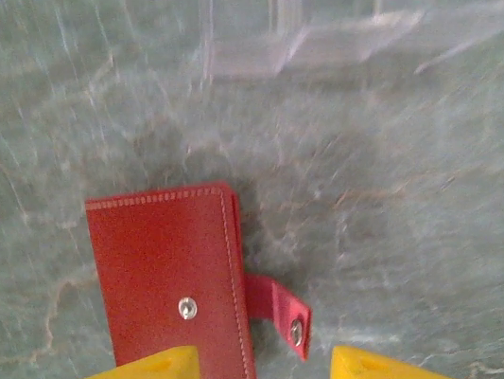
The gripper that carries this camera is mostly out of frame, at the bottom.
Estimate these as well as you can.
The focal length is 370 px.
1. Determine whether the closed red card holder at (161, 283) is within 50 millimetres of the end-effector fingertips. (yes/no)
No.
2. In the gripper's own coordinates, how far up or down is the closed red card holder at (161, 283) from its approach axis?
Down: 27 millimetres.
